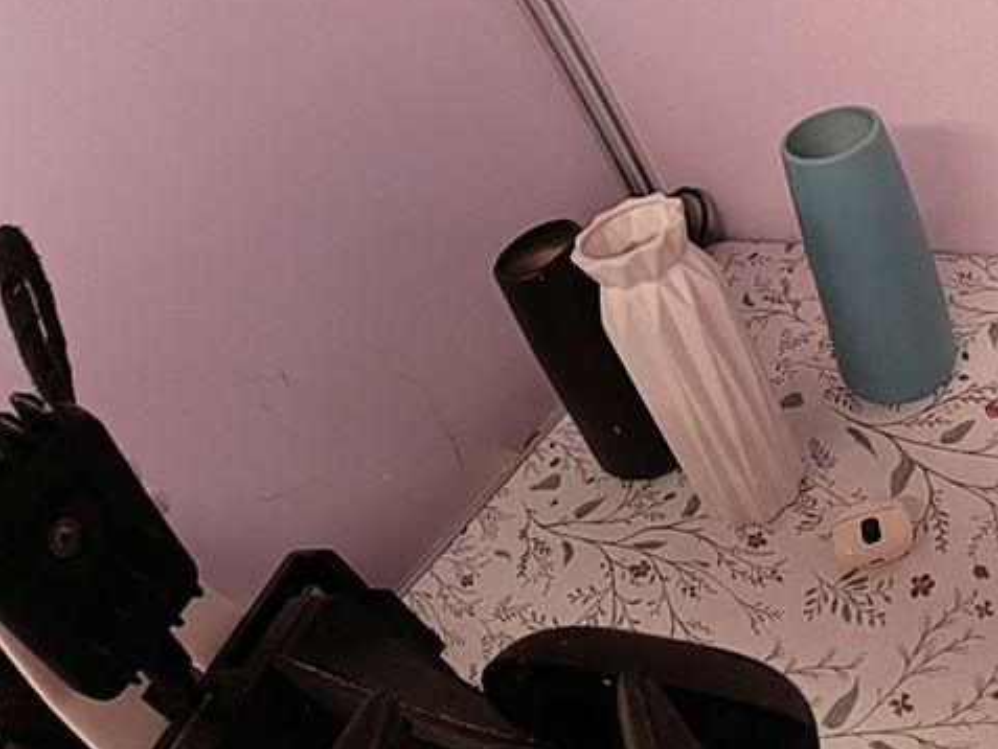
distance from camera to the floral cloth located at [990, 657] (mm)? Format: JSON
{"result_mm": 313}
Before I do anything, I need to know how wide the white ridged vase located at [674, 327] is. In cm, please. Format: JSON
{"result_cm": 7.5}
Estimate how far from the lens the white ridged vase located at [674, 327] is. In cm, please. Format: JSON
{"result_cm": 39.3}
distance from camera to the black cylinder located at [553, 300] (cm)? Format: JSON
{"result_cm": 48.3}
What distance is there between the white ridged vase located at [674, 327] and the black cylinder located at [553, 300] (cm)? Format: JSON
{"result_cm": 11.2}
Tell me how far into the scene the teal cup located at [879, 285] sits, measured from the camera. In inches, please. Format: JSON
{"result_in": 16.7}
